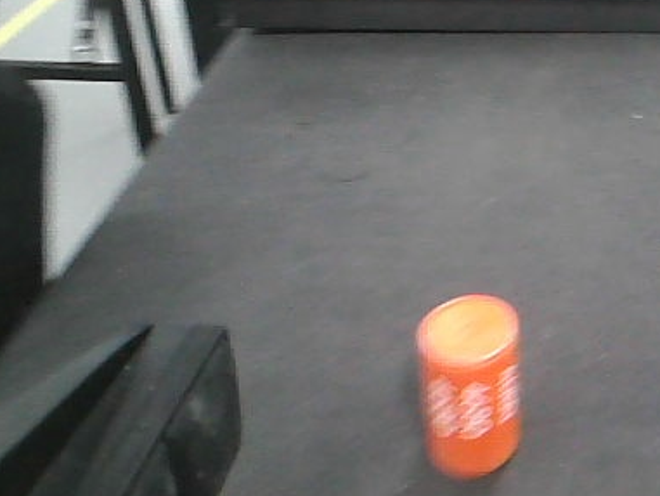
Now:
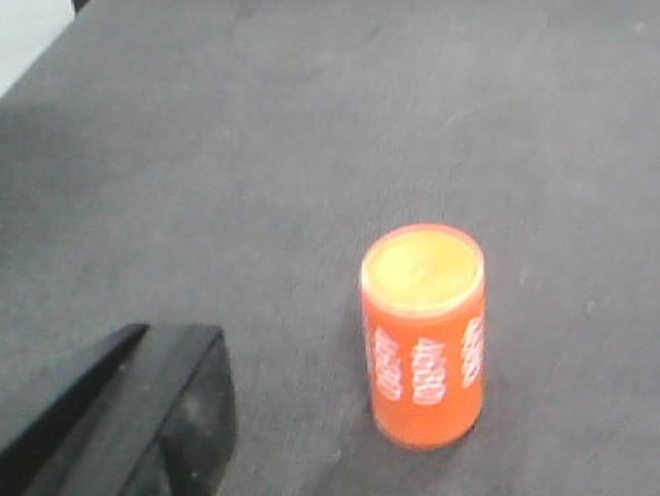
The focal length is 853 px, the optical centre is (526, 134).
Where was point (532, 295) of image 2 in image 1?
[554, 350]
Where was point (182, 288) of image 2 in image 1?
[274, 358]
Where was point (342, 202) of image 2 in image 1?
[395, 281]
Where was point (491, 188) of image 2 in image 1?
[516, 263]
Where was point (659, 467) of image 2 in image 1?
[659, 481]
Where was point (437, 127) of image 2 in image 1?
[469, 214]
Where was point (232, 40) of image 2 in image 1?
[295, 148]
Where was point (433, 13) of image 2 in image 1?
[461, 114]
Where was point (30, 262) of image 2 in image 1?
hidden
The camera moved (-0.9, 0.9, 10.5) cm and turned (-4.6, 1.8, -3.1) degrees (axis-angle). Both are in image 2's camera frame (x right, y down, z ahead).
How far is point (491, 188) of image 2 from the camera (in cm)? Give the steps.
In image 1: (516, 263)
Lens distortion: small
Corrected for the turn = (516, 263) rotated by (4.6, -1.8, 3.1) degrees = (484, 192)
Parallax in x = 484 - 491 = -7 px, too small to triangulate
Depth ≈ 48.4 cm
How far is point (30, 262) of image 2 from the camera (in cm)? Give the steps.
In image 1: hidden, so can't triangulate
Depth ≈ 41.9 cm
